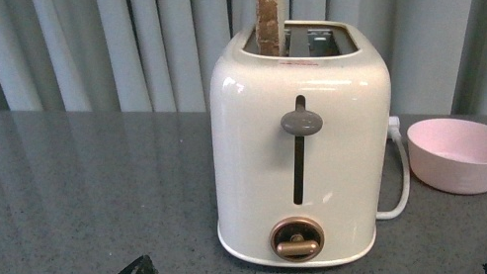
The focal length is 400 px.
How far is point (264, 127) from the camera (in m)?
0.248
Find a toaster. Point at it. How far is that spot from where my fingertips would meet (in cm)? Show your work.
Where the fingertips would meet: at (312, 261), depth ≈ 10.2 cm
Toaster: at (299, 118), depth ≈ 22.4 cm
Ahead = object depth - fingertip depth = 22.4 - 10.2 = 12.2 cm
Right of the fingertips ≈ 0.3 cm
Down from the fingertips ≈ -5.5 cm
Total distance = sqrt(ahead^2 + right^2 + down^2) = sqrt(12.2^2 + 0.3^2 + (-5.5)^2) = 13.4 cm
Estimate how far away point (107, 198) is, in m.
0.412
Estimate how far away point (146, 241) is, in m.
0.348
